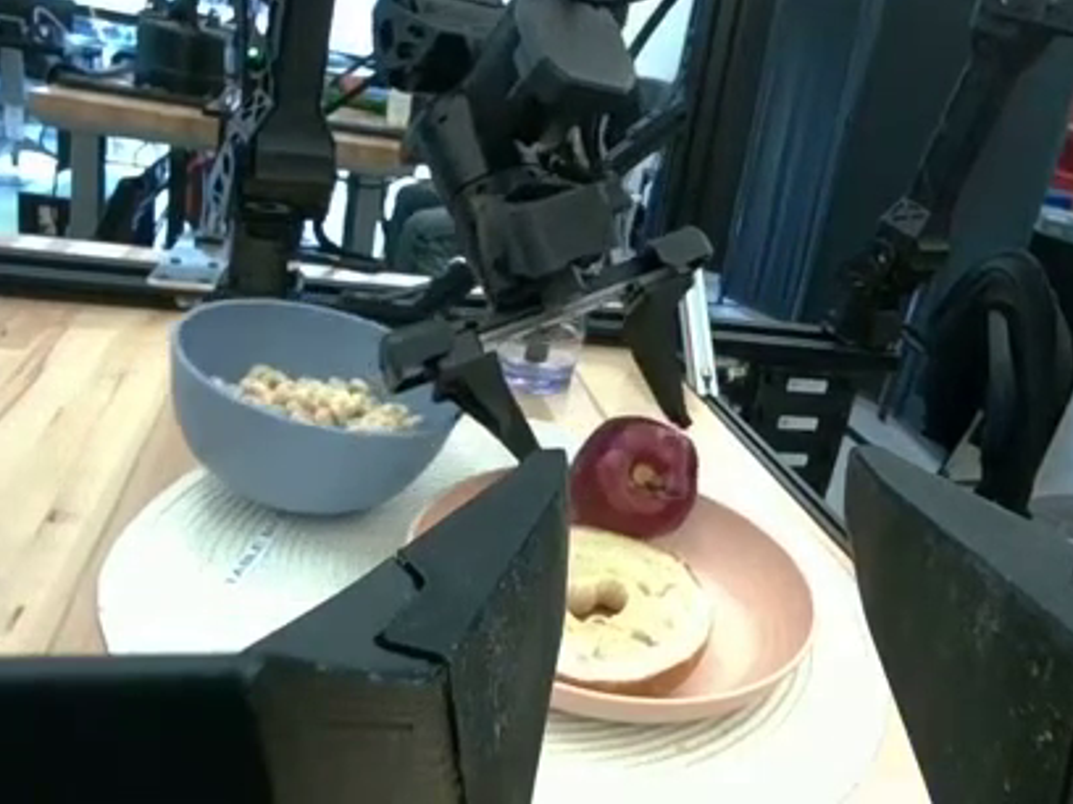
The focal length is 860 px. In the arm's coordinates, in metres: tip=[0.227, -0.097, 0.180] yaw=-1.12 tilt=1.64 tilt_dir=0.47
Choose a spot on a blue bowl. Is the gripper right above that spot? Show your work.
Blue bowl: at (316, 471)
Going straight down, the gripper lands: below the image
Error right in the image: about -0.132 m
Error up in the image: about 0.266 m
Image right, in the arm's axes = (cos(yaw), sin(yaw)) = (cos(-1.12), sin(-1.12)) = (0.436, -0.900)
Image up, in the arm's axes = (-sin(yaw), cos(yaw)) = (0.900, 0.436)
Move = error right * image right + error up * image up = -0.132 * (0.436, -0.900) + 0.266 * (0.900, 0.436) = (0.182, 0.235) m
New position = tip + move = (0.227, -0.097) + (0.182, 0.235) = (0.409, 0.138) m
Length of the move = sqrt(0.182^2 + 0.235^2) = 0.297 m
Lined up (within 0.02 m)? 0.297 >= 0.02, so no
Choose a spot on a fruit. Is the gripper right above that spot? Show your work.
Fruit: at (637, 461)
Going straight down, the gripper lands: below the image
Error right in the image: about 0.016 m
Error up in the image: about 0.293 m
Image right, in the arm's axes = (cos(yaw), sin(yaw)) = (cos(-1.12), sin(-1.12)) = (0.436, -0.900)
Image up, in the arm's axes = (-sin(yaw), cos(yaw)) = (0.900, 0.436)
Move = error right * image right + error up * image up = 0.016 * (0.436, -0.900) + 0.293 * (0.900, 0.436) = (0.271, 0.113) m
New position = tip + move = (0.227, -0.097) + (0.271, 0.113) = (0.498, 0.016) m
Length of the move = sqrt(0.271^2 + 0.113^2) = 0.294 m
Lined up (within 0.02 m)? 0.294 >= 0.02, so no
